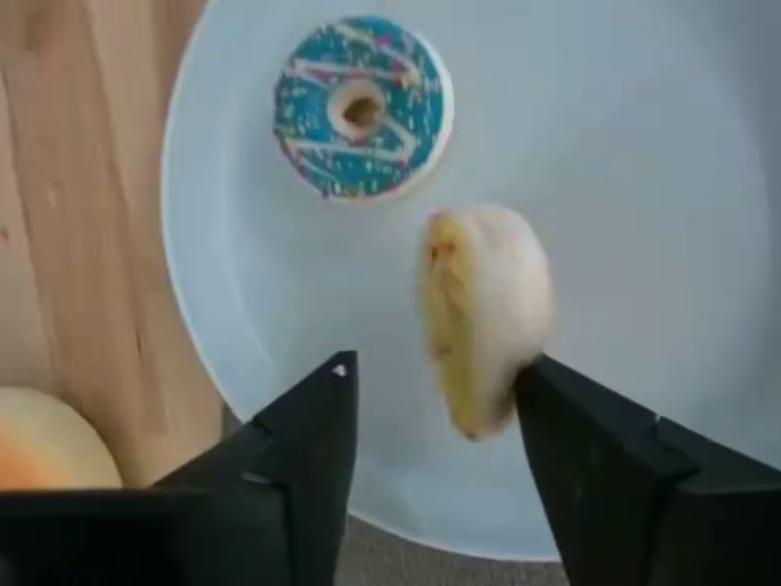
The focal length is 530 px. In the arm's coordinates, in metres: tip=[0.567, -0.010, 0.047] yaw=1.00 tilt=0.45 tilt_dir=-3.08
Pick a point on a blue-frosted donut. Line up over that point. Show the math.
Blue-frosted donut: pixel (359, 105)
Where the gripper would land: (448, 381)
Offset right in the image ≈ -0.027 m
Offset up in the image ≈ 0.066 m
Image right, in the arm's axes = (cos(yaw), sin(yaw)) = (cos(1.00), sin(1.00)) = (0.540, 0.841)
Image up, in the arm's axes = (-sin(yaw), cos(yaw)) = (-0.841, 0.540)
Move = offset right × image right + offset up × image up = -0.027 × (0.540, 0.841) + 0.066 × (-0.841, 0.540) = (-0.070, 0.013) m
New position = tip + move = (0.567, -0.010) + (-0.070, 0.013) = (0.497, 0.003) m
Distance to move = √((-0.070)² + 0.013²) = 0.071 m
Lined up to begin with (within 0.02 m)? 0.071 ≥ 0.02, so no
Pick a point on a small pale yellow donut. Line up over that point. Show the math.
Small pale yellow donut: pixel (485, 333)
Where the gripper would land: (448, 381)
Offset right in the image ≈ 0.007 m
Offset up in the image ≈ 0.011 m
Image right, in the arm's axes = (cos(yaw), sin(yaw)) = (cos(1.00), sin(1.00)) = (0.540, 0.841)
Image up, in the arm's axes = (-sin(yaw), cos(yaw)) = (-0.841, 0.540)
Move = offset right × image right + offset up × image up = 0.007 × (0.540, 0.841) + 0.011 × (-0.841, 0.540) = (-0.005, 0.012) m
New position = tip + move = (0.567, -0.010) + (-0.005, 0.012) = (0.562, 0.002) m
Distance to move = √((-0.005)² + 0.012²) = 0.013 m
Lined up to begin with (within 0.02 m)? 0.013 < 0.02, so yes
